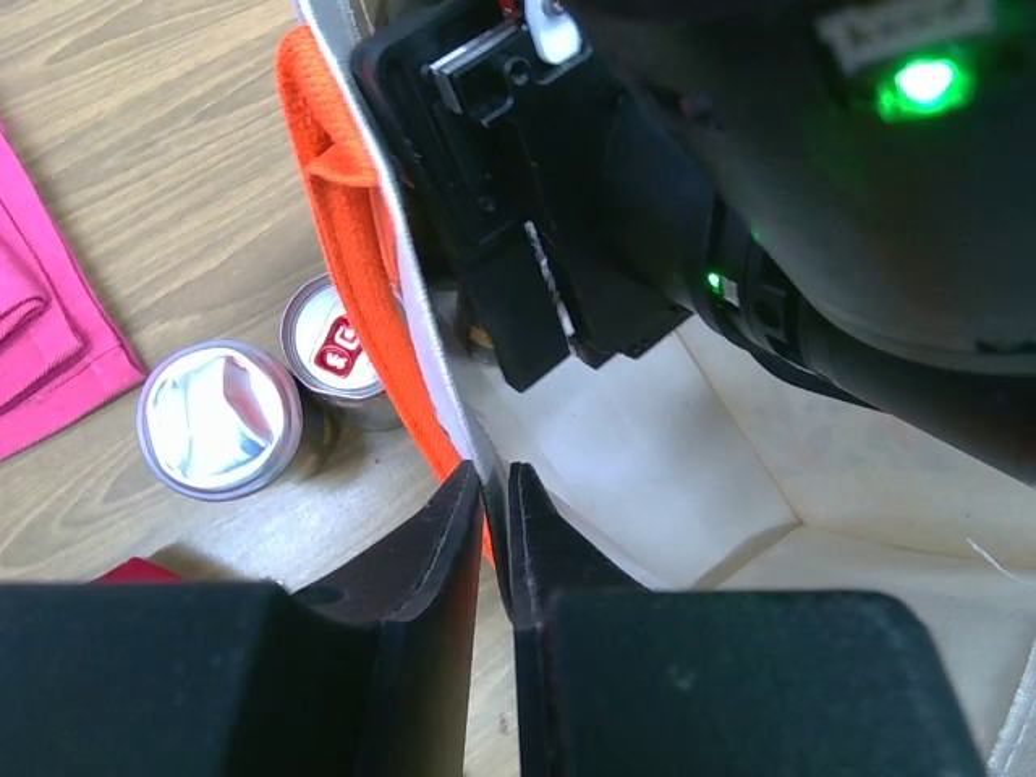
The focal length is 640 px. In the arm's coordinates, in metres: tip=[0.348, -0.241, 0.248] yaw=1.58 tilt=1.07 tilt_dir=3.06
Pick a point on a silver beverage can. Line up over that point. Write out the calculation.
Silver beverage can: pixel (229, 424)
Where the gripper would land: (450, 501)
Error right in the image ≈ -0.083 m
Error up in the image ≈ 0.023 m
Image right, in the arm's axes = (cos(yaw), sin(yaw)) = (cos(1.58), sin(1.58)) = (-0.009, 1.000)
Image up, in the arm's axes = (-sin(yaw), cos(yaw)) = (-1.000, -0.009)
Move = error right · image right + error up · image up = -0.083 · (-0.009, 1.000) + 0.023 · (-1.000, -0.009) = (-0.022, -0.083) m
New position = tip + move = (0.348, -0.241) + (-0.022, -0.083) = (0.326, -0.324) m
Distance to move = √((-0.022)² + (-0.083)²) = 0.086 m
Lined up before moving (within 0.02 m)? 0.086 ≥ 0.02, so no
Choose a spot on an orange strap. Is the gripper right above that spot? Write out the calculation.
Orange strap: pixel (340, 177)
Where the gripper would land: (450, 501)
Error right in the image ≈ -0.036 m
Error up in the image ≈ 0.067 m
Image right, in the arm's axes = (cos(yaw), sin(yaw)) = (cos(1.58), sin(1.58)) = (-0.009, 1.000)
Image up, in the arm's axes = (-sin(yaw), cos(yaw)) = (-1.000, -0.009)
Move = error right · image right + error up · image up = -0.036 · (-0.009, 1.000) + 0.067 · (-1.000, -0.009) = (-0.067, -0.037) m
New position = tip + move = (0.348, -0.241) + (-0.067, -0.037) = (0.281, -0.278) m
Distance to move = √((-0.067)² + (-0.037)²) = 0.077 m
Lined up (within 0.02 m)? 0.077 ≥ 0.02, so no
